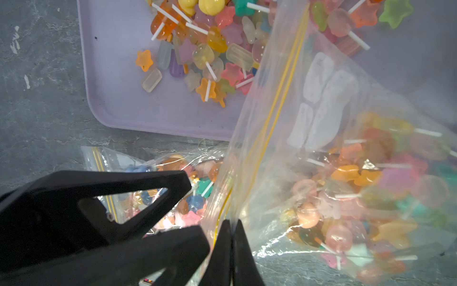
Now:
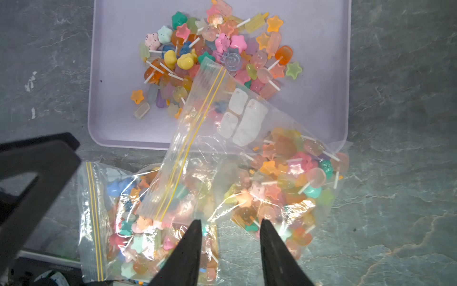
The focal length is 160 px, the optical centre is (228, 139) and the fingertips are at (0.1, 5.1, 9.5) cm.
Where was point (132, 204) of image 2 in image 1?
[151, 197]
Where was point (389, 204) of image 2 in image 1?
out of view
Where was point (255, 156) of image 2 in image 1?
[328, 158]
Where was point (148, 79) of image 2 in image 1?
[156, 33]
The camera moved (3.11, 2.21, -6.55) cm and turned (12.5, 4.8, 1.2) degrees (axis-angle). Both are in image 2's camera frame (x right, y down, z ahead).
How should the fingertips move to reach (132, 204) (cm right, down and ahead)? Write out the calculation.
Match in image 1: (151, 197)
Lens distortion: small
Without the rotation = (151, 197) rotated by (-12.5, -4.8, -1.2) degrees = (125, 247)
Shift in y = 247 - 204 = 43 px
Pixels from centre = 247 - 139 = 108 px
Depth = (focal length * move down - pixels from centre * move ahead) / shift = (160 * 2.21 - 108 * (-6.55)) / 43 = (353.6 - (-707.4)) / 43 = 1061 / 43 = 24.7 cm
Right of the camera ~ -14.9 cm
Down from the camera ~ 9.2 cm
Offset = (right, down, depth) - fingertips = (-14.9, 9.2, 24.7) - (0.1, 5.1, 9.5) = (-15.0, 4.1, 15.2) cm
If I closed now, would that point be between the fingertips? no
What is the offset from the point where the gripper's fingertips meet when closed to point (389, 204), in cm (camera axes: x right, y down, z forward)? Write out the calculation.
Match in image 1: out of view, so can't triangulate
Estimated depth ~ 20.9 cm
Right of the camera ~ 21.0 cm
Down from the camera ~ 7.9 cm
Offset = (right, down, depth) - fingertips = (21.0, 7.9, 20.9) - (0.1, 5.1, 9.5) = (20.9, 2.8, 11.4) cm
If I closed now, would that point be between the fingertips? no
